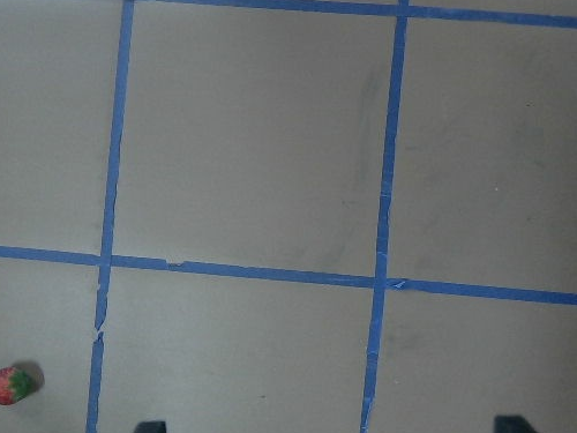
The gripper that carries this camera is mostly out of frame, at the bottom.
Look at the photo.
Taken left-right from the claw, the red strawberry is located 250 mm to the left.
The camera sees the red strawberry at a depth of 457 mm.
